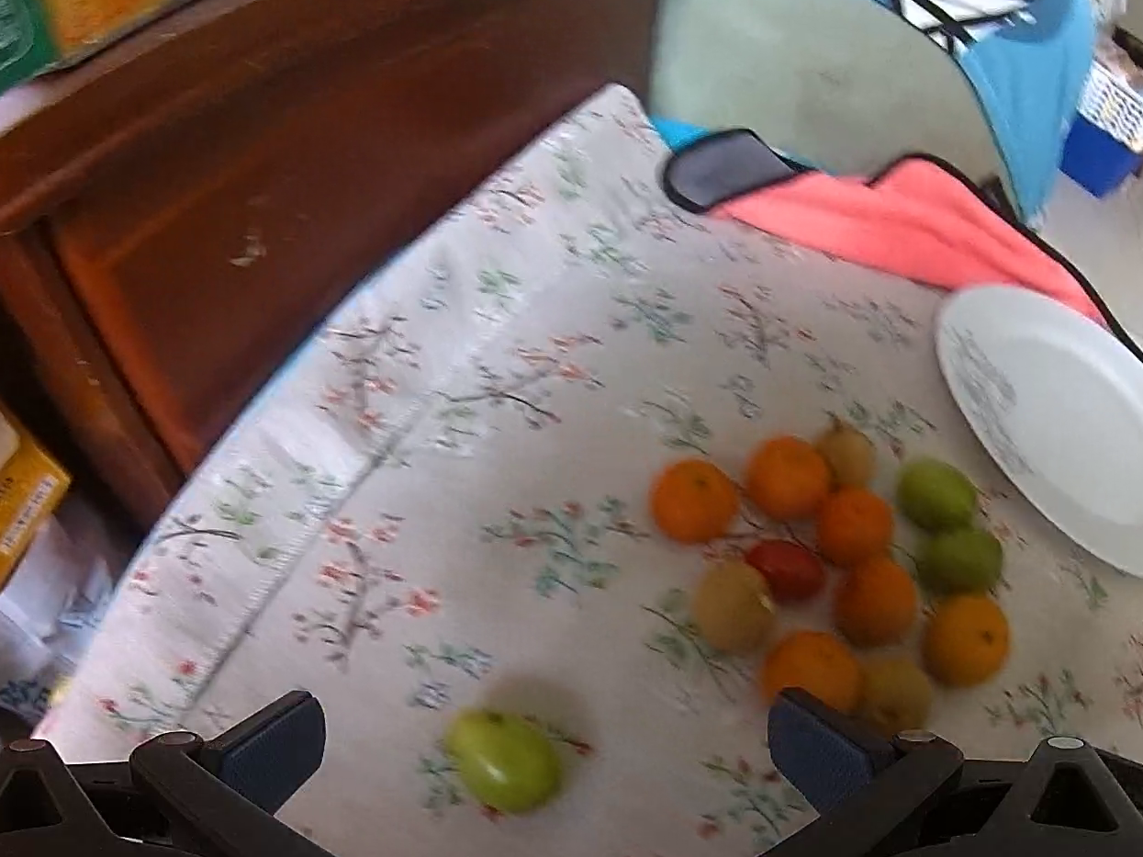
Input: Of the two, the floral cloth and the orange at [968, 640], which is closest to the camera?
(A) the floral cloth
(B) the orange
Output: (B)
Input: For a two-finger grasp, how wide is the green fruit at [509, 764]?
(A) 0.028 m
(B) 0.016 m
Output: (A)
